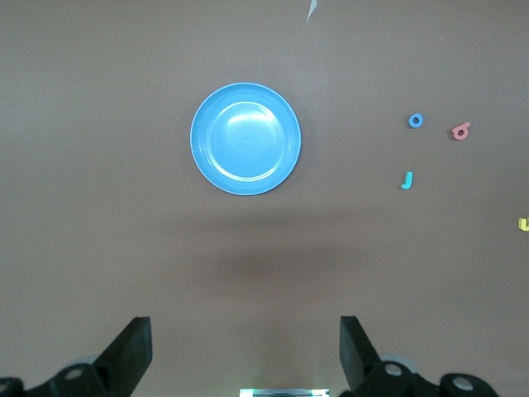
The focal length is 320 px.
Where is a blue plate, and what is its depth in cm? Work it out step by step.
Pixel: (245, 127)
Edges: (245, 83), (245, 194)
Size in pixels = 194 - 83 = 111 px
Real size ≈ 19.7 cm
Distance from the camera = focal length · real size / size in pixels = 320 · 19.7 / 111 = 56.8 cm
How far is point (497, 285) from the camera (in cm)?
62.8
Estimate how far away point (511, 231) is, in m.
0.607
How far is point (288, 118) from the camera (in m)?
0.568
